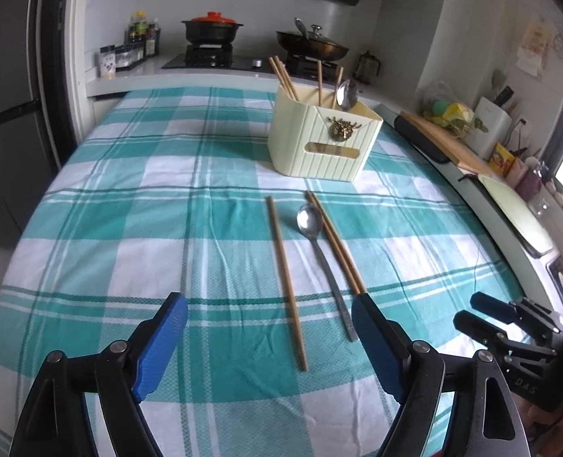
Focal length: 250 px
Query: Checking: how far is pixel column 202, row 305 from my camera right now? Measure in inches. Roughly is fine.
Result: 8 inches
Query: Checking: how far is pixel column 179, row 250 from my camera right now? Measure in inches. Roughly is fine.
Result: 10 inches
Query: Checking: how far is pixel column 377, row 230 from my camera right now? Measure in inches. Roughly is fine.
Result: 14 inches
Query: Checking: how far is pixel column 419, row 67 from my camera right now? Measure in inches. Roughly is fine.
Result: 31 inches
Query: Checking: how far is pixel column 367, row 258 from my camera right now? Measure in inches. Roughly is fine.
Result: 12 inches
Query: Checking: how far is pixel column 123, row 202 from my camera right now? Measure in inches. Roughly is fine.
Result: 11 inches
Query: Where along the depth axis is pixel column 127, row 116, counting from the camera? Measure in inches. Roughly is fine.
Result: 18 inches
